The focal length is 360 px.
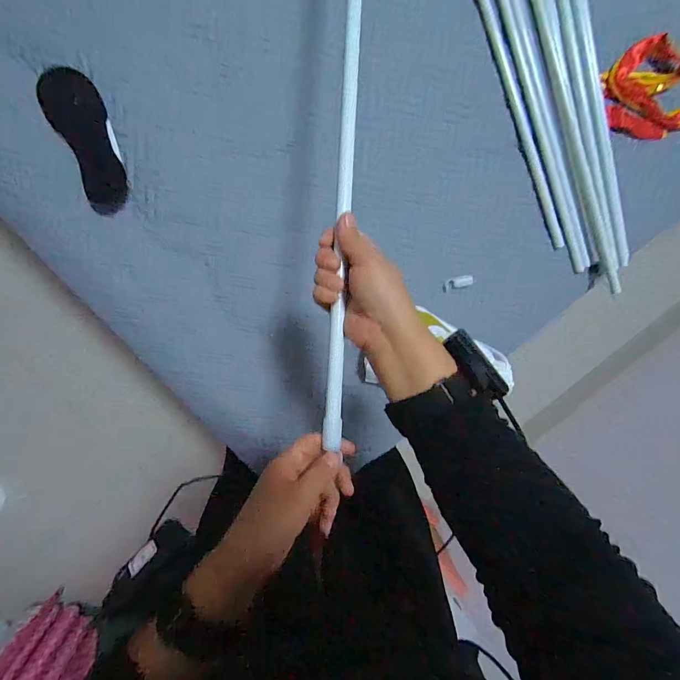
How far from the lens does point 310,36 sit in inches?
21.52

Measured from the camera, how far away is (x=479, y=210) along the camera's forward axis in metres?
0.644

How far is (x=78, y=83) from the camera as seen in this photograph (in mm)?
525

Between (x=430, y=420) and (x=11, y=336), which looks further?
(x=11, y=336)

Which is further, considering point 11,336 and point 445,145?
point 11,336

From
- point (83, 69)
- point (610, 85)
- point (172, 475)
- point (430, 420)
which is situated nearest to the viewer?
point (430, 420)

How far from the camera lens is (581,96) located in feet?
1.956

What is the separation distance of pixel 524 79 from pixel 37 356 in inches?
64.86

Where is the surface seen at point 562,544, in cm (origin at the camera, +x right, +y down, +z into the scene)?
(16.4, 15.1, 26.8)

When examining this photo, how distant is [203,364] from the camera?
24.42 inches

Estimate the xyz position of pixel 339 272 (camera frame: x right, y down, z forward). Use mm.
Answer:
(-1, -64, 342)

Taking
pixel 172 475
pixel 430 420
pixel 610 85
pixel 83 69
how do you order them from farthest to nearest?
pixel 172 475 → pixel 610 85 → pixel 83 69 → pixel 430 420

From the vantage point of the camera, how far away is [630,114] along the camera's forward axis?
2.024 ft

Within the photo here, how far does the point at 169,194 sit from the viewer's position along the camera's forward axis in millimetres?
569

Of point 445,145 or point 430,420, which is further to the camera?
point 445,145

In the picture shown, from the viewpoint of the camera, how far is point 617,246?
0.636 metres

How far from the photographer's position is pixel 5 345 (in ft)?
4.105

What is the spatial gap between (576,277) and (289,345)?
1.744ft

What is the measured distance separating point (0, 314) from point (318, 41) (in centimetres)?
134.6

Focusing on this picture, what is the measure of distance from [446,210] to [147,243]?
501mm

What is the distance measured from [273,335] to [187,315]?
0.145m

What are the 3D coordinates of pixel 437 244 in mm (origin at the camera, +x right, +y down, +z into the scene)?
(172, -168, 641)

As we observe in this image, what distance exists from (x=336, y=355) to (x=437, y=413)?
0.385ft
